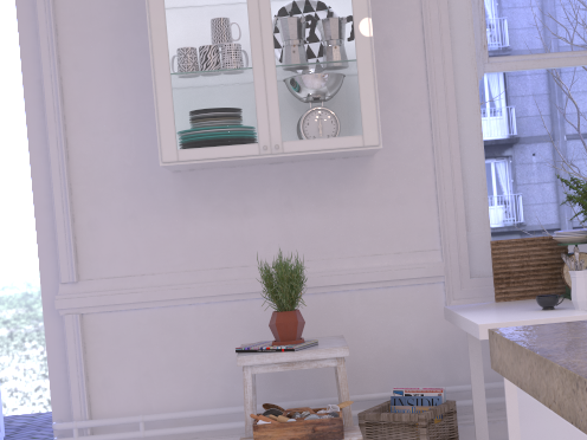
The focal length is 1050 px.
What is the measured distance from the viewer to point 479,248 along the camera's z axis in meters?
4.31

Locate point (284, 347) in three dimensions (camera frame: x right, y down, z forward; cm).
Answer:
(-3, 45, 370)

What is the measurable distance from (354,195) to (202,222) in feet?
2.05

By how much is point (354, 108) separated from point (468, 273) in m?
0.90

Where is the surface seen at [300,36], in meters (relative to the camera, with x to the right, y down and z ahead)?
(0.03, -0.68, 3.88)

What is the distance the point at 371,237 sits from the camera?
14.0 ft

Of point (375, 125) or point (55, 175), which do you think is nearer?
point (375, 125)

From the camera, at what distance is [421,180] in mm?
4277

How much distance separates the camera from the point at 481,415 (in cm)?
395

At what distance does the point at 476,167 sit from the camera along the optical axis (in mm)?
4316

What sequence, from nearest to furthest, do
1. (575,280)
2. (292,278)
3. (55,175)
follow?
(575,280) < (292,278) < (55,175)

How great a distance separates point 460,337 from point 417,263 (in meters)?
0.36

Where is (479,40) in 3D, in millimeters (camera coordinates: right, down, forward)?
(789, -758, 4417)

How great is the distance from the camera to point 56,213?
4.25m

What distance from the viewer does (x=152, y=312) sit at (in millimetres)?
4270

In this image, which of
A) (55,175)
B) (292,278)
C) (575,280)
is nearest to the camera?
(575,280)

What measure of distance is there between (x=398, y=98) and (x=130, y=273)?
1.30 m

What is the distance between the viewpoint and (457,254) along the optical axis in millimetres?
4269

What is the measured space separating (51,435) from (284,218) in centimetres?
204

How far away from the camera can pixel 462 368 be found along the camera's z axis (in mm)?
4276

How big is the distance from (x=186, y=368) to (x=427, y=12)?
1.75m

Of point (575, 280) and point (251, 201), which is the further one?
point (251, 201)

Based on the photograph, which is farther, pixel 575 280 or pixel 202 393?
pixel 202 393
